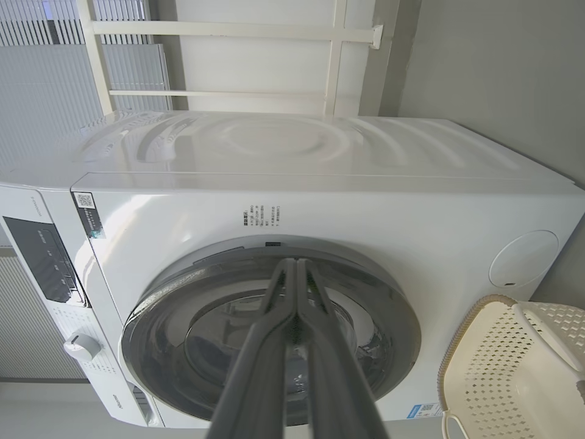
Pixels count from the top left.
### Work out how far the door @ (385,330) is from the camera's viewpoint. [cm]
41.8

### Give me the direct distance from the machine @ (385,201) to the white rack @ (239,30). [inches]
34.5

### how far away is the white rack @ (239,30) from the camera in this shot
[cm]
94.2

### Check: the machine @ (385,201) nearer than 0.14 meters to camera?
nope

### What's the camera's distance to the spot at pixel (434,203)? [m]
0.362

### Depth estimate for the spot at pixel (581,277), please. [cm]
40.8

